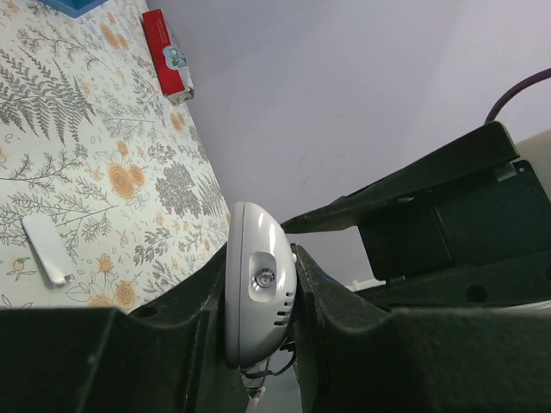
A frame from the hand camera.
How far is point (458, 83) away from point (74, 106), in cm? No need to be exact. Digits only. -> 72
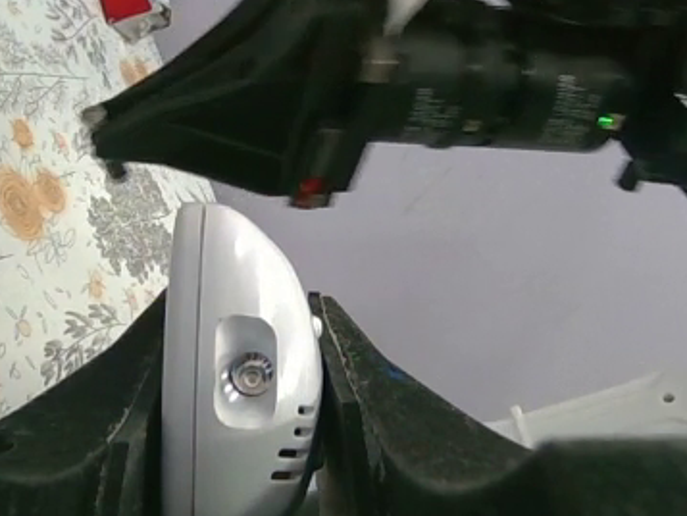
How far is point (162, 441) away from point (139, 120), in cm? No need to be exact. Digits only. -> 21
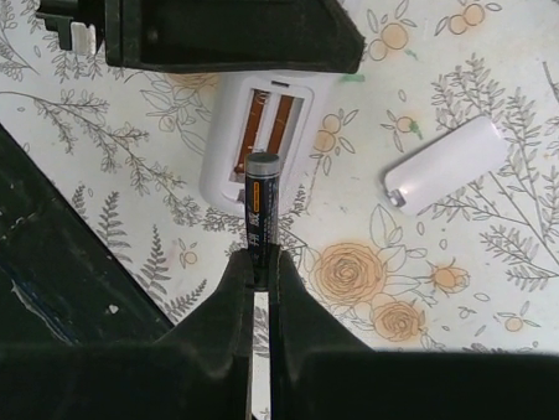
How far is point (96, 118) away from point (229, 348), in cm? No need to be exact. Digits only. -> 21
